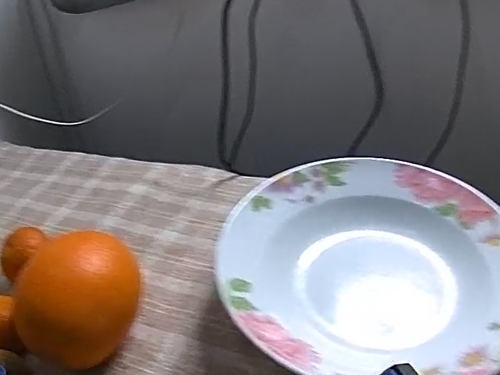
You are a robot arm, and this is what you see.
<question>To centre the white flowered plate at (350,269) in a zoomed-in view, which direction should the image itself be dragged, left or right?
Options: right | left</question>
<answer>left</answer>
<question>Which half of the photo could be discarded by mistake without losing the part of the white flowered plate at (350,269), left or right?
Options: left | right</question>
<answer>left</answer>
